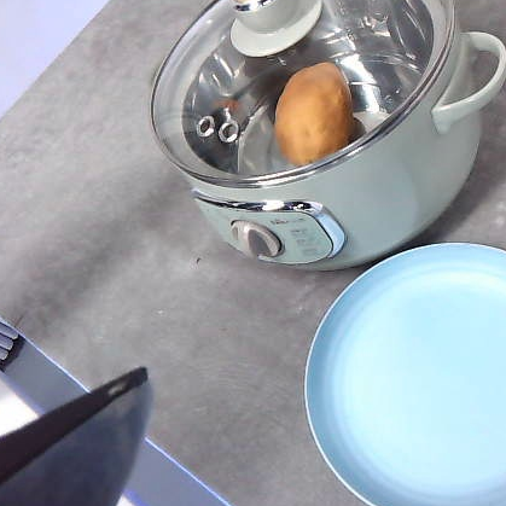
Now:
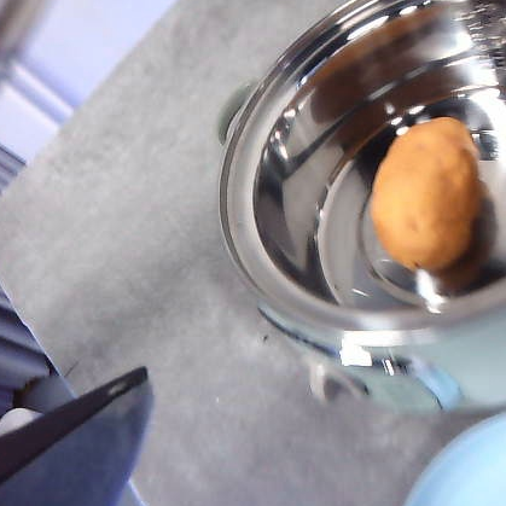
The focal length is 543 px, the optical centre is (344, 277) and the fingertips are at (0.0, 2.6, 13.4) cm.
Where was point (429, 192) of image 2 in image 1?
[315, 107]
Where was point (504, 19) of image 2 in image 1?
out of view
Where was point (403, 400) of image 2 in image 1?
[308, 248]
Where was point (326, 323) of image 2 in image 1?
[246, 181]
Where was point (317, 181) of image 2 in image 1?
[235, 119]
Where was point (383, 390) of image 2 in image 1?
[292, 239]
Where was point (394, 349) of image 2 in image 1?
[298, 195]
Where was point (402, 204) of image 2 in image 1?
[297, 117]
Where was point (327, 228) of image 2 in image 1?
[244, 152]
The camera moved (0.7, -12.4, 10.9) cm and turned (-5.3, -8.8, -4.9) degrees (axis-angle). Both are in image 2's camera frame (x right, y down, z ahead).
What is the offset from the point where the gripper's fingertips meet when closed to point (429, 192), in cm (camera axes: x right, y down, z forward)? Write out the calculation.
In image 1: (315, 107)
Lens distortion: small
With the camera's turn undone = (315, 107) rotated by (5.3, 8.8, 4.9) degrees = (416, 51)
Shift in y = 51 - 192 = -141 px
Pixels from centre = 51 - 277 = -226 px
Depth = (focal length * move down - pixels from centre * move ahead) / shift = (543 * (-12.4) - (-226) * 10.9) / (-141) = (-6733.2 - (-2463.4)) / (-141) = -4269.8 / (-141) = 30.3 cm
Right of the camera = (x - centre x) * depth / focal length = (429 - 344) * 30.3 / 543 = 4.7 cm
Down from the camera = (y - centre y) * depth / focal length = (192 - 277) * 30.3 / 543 = -4.7 cm
From the fingertips = (right, down, depth) - fingertips = (4.7, -4.7, 30.3) - (0.0, 2.6, 13.4) = (4.7, -7.3, 16.9) cm
Would closing now pinch that exact spot? no
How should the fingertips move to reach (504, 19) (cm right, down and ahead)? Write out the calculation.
In image 1: out of view, so can't triangulate
Depth ~ 30.8 cm
Right of the camera ~ 9.0 cm
Down from the camera ~ -14.5 cm
From the fingertips = (right, down, depth) - fingertips = (9.0, -14.5, 30.8) - (0.0, 2.6, 13.4) = (9.0, -17.1, 17.4) cm
Would closing now pinch that exact spot? no
